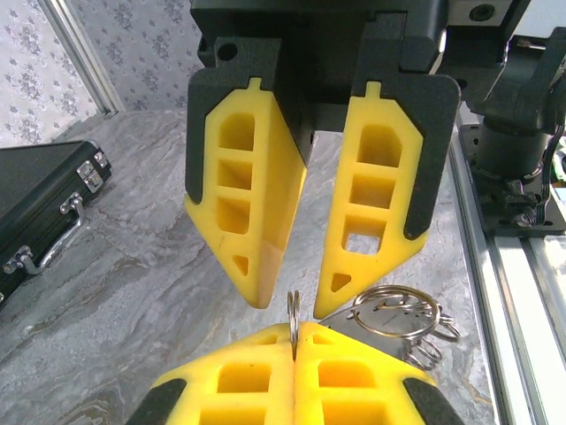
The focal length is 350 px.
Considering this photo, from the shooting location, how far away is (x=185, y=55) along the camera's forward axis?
71.8cm

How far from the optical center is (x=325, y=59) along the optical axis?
0.108 meters

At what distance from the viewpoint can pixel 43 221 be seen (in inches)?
16.18

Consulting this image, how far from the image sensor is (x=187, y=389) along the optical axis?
61 millimetres

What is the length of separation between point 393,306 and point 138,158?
469 mm

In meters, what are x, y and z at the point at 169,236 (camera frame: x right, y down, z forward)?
(-0.141, 0.028, 0.414)

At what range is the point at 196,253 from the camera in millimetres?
384

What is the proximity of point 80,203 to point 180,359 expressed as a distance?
0.911 ft

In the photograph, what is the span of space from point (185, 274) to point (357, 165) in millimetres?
312

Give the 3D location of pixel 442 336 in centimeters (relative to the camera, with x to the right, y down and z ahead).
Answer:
(12.2, 9.6, 27.0)

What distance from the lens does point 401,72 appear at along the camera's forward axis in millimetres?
86

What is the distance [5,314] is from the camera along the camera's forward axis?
0.364 meters

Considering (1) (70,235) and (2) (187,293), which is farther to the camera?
(1) (70,235)

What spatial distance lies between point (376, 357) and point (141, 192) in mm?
483

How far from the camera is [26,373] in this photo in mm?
309

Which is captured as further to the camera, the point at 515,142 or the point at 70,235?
the point at 70,235

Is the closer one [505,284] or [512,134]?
[505,284]

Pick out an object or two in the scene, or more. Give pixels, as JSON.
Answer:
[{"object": "thin silvery wire keyring", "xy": [293, 312]}]
